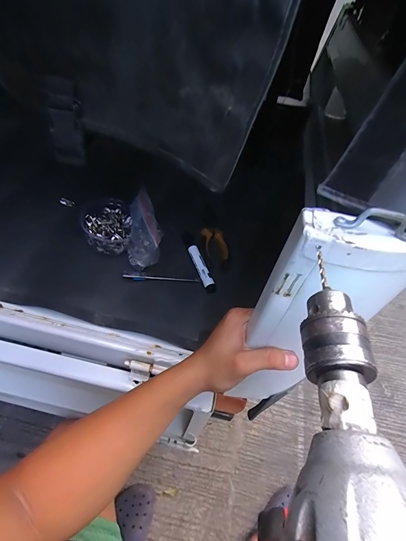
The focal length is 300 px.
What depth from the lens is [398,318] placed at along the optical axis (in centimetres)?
136.7

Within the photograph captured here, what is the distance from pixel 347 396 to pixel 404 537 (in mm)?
47

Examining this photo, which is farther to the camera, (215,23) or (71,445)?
(71,445)

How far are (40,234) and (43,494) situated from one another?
363 millimetres

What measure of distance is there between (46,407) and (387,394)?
116.7 cm

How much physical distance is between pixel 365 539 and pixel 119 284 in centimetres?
41.3

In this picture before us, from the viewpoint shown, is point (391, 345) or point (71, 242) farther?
point (391, 345)

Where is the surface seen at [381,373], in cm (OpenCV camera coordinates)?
(70.6, 40.7, 118.5)

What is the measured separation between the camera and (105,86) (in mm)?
278

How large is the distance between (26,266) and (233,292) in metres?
0.324

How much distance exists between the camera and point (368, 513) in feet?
0.310

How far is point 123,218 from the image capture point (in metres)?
0.502

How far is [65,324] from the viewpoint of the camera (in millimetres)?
425

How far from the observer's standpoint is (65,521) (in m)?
0.299

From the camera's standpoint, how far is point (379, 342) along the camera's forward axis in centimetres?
127.8

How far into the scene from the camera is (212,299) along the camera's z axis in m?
0.482

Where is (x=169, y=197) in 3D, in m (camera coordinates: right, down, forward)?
(-0.066, -0.142, 0.584)

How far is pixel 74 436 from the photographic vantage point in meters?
0.330

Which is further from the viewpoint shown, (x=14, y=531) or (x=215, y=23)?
(x=14, y=531)

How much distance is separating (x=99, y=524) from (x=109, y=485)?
25.3cm

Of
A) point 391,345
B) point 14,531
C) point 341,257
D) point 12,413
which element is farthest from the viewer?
point 391,345

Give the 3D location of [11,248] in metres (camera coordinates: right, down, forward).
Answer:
(-0.311, -0.035, 0.486)

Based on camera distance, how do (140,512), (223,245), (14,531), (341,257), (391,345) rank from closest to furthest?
(341,257), (14,531), (223,245), (140,512), (391,345)
